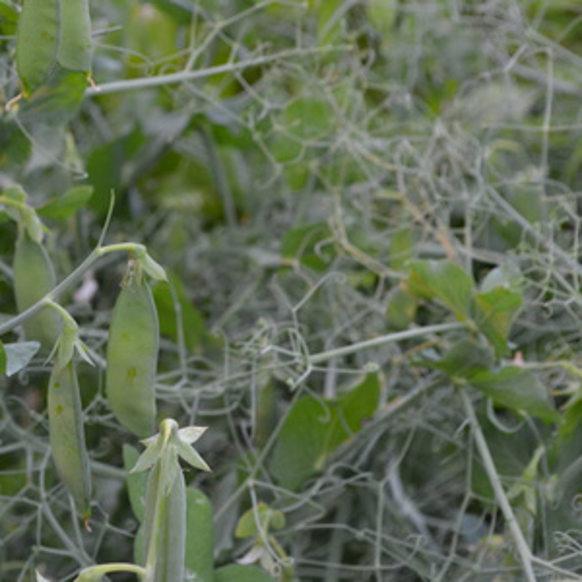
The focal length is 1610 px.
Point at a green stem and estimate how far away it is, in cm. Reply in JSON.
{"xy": [202, 72], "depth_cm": 58.3}
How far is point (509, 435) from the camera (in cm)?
58.2
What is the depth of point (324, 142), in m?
0.685
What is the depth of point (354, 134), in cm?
68.5
